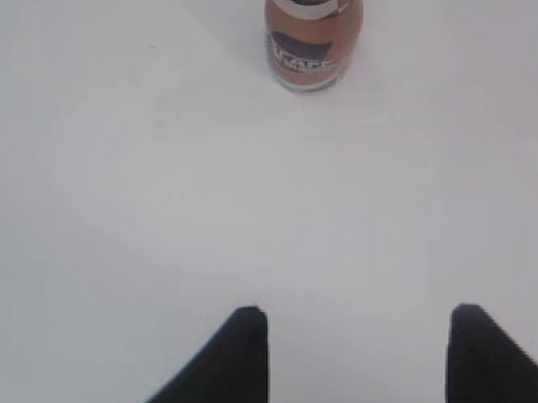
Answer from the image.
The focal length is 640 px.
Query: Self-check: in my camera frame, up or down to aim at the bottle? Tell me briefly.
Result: Looks like up.
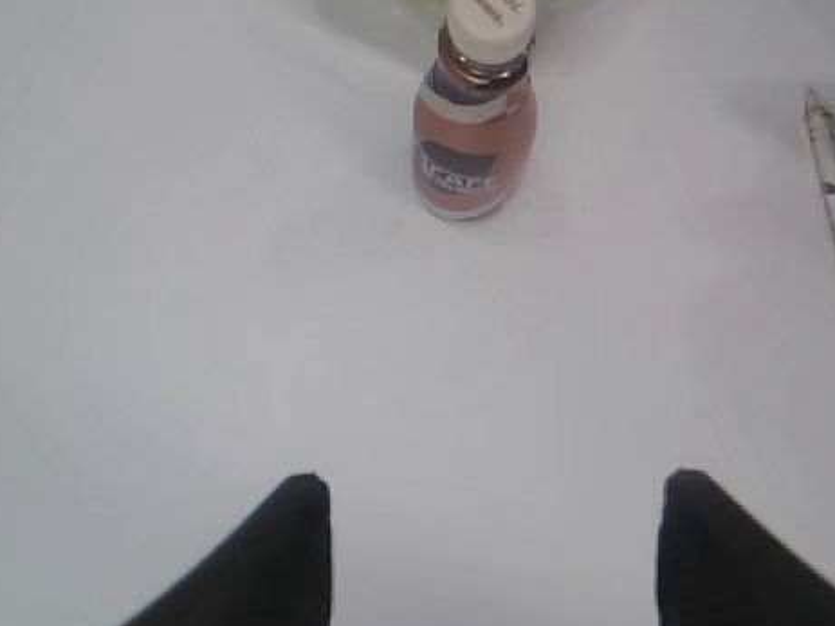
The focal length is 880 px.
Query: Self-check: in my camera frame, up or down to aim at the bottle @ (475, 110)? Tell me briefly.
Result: Looks like up.
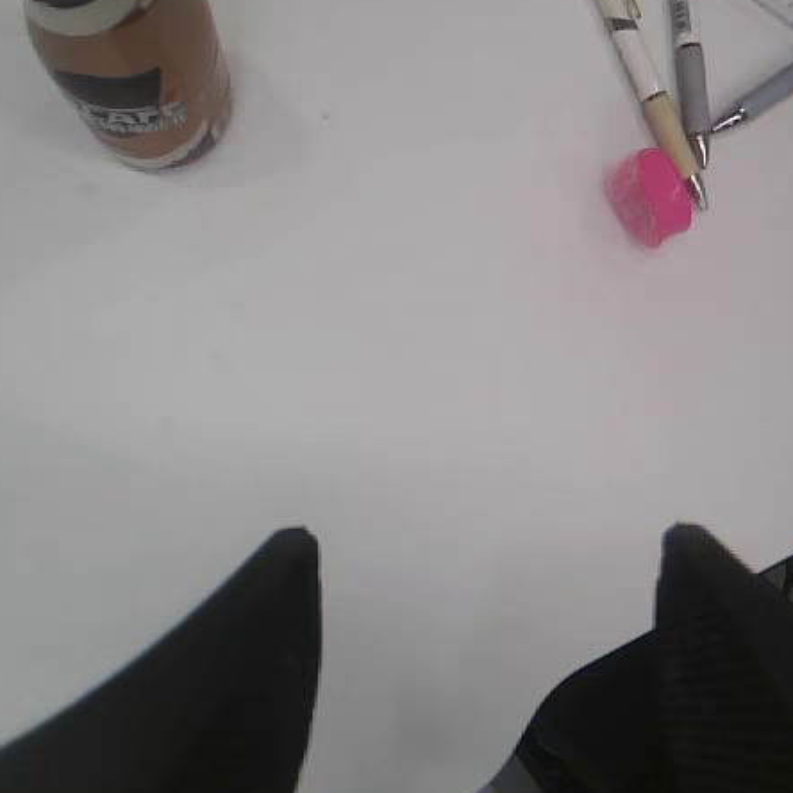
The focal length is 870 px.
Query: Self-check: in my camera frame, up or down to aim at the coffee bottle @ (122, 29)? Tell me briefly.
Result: Looks like up.
